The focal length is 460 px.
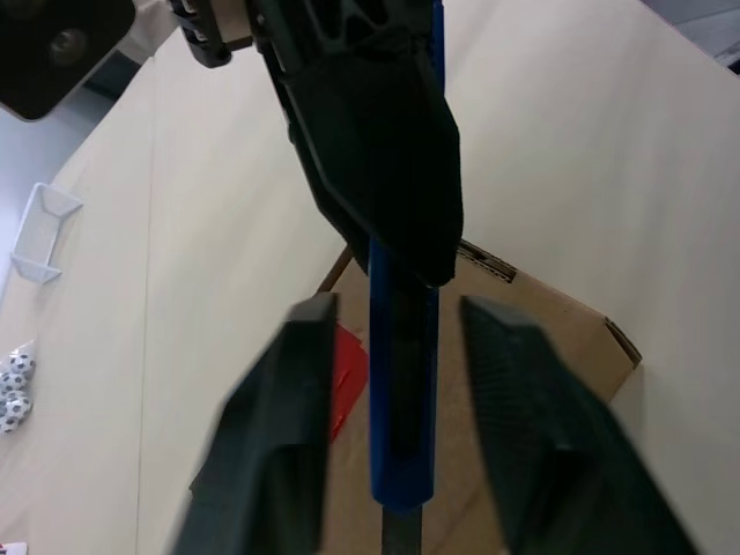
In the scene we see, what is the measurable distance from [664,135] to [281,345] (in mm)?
196

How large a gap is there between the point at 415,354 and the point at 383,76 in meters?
0.059

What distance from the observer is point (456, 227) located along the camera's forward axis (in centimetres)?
8.6

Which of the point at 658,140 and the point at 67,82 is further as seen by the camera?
the point at 658,140

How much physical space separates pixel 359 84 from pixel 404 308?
0.158ft

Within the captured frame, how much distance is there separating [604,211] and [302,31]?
0.165 metres

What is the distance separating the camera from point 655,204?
183 millimetres

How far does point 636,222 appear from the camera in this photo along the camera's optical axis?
185 mm

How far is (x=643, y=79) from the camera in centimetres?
21.1

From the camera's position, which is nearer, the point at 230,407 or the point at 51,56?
the point at 230,407

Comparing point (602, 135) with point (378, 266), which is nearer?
point (378, 266)

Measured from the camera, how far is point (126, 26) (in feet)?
0.366

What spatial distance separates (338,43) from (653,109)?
18.6 cm

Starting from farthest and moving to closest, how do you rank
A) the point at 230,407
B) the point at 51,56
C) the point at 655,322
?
the point at 655,322
the point at 51,56
the point at 230,407

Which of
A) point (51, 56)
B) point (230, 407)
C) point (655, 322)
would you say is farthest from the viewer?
point (655, 322)

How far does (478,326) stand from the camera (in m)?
0.096

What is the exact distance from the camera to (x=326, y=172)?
77mm

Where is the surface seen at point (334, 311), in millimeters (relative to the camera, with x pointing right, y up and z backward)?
(-8, -7, -100)

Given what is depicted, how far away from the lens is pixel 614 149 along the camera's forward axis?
205 mm

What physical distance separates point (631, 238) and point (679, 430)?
0.076 meters

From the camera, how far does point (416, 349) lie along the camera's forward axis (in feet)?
0.346

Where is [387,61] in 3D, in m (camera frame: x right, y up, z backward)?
(0.003, 0.037, -0.076)

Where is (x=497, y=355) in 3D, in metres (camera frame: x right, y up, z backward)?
(0.023, -0.013, -0.081)
